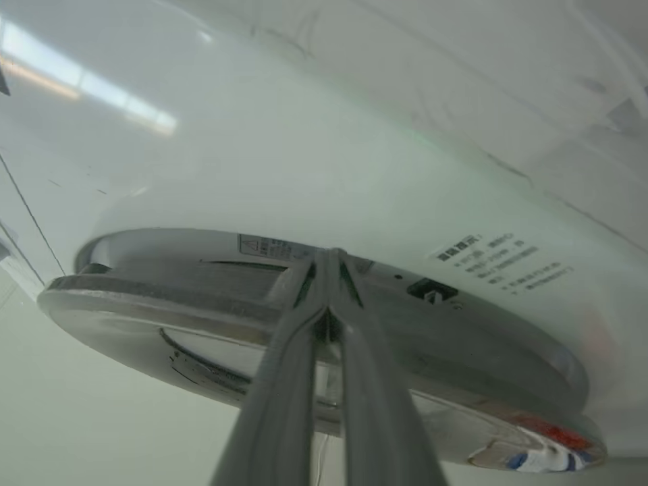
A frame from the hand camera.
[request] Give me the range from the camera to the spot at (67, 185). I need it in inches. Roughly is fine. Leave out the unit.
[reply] 7
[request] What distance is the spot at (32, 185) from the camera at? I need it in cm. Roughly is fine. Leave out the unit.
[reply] 18
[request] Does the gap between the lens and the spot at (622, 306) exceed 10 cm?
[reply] Yep.
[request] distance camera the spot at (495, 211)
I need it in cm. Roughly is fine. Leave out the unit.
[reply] 12
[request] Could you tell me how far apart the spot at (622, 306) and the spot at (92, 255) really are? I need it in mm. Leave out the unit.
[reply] 311
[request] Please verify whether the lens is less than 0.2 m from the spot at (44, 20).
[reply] Yep.
